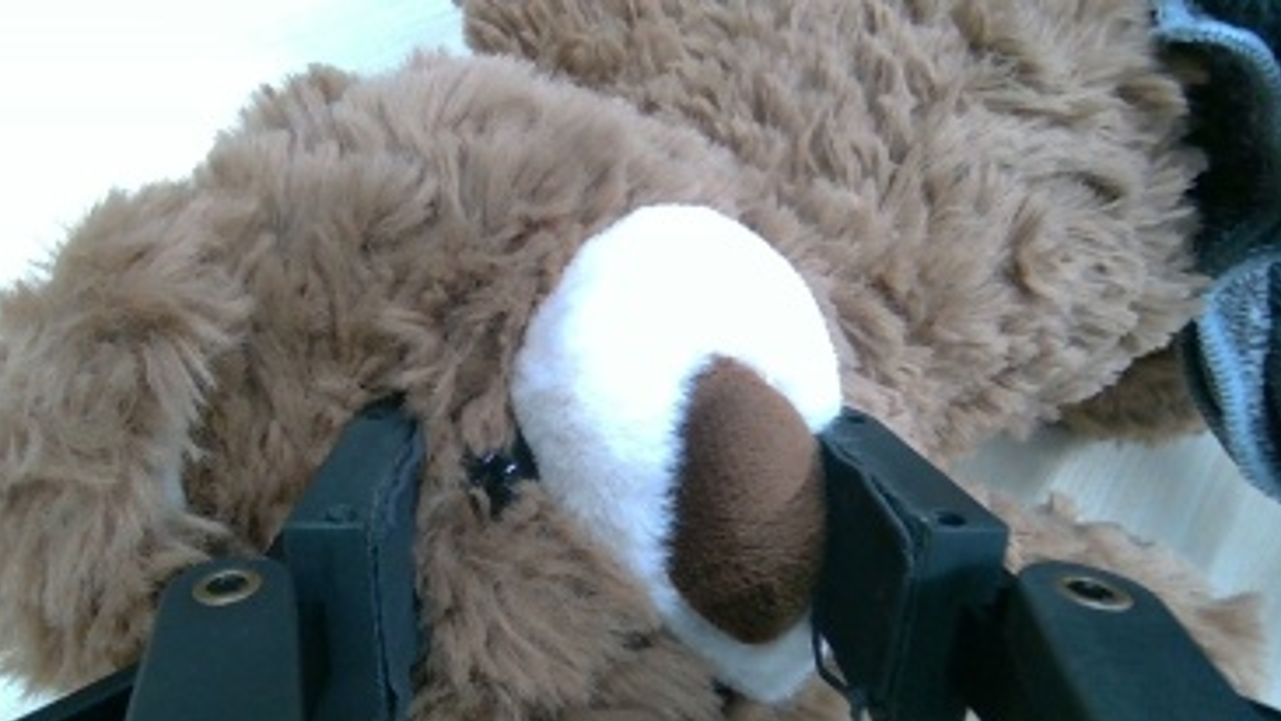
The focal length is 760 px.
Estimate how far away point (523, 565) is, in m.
0.103
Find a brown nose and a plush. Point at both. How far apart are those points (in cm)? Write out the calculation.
Brown nose: at (750, 484), depth ≈ 9.5 cm
Plush: at (673, 229), depth ≈ 11.3 cm
Difference across the image ≈ 3.7 cm
Depth difference = 11.3 − 9.5 = 1.8 cm
Straight-line distance = √(difference across the image² + depth difference²) = √(3.7² + 1.8²) = 4.1 cm
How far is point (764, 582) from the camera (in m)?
0.095
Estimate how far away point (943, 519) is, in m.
0.079
